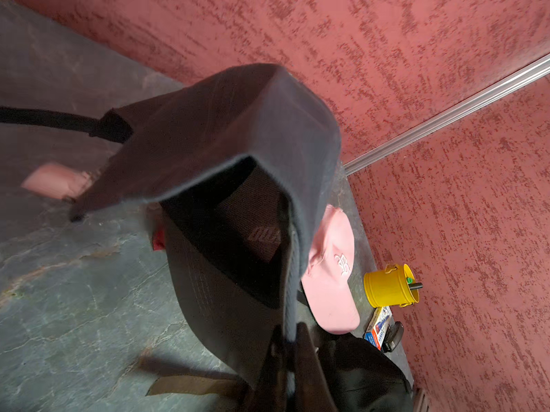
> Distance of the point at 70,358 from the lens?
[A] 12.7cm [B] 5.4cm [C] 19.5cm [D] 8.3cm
C
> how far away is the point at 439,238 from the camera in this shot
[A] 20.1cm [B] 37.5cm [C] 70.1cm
C
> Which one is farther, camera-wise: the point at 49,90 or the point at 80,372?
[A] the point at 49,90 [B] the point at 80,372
A
